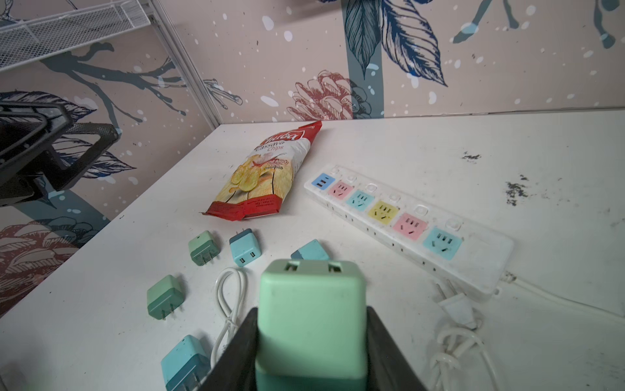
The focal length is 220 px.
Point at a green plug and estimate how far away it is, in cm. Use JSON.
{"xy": [166, 296], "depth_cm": 32.5}
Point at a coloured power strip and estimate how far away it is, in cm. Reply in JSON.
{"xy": [454, 247], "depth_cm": 26.4}
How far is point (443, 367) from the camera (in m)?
0.216
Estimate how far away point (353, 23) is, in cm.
50.2
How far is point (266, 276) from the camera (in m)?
0.082
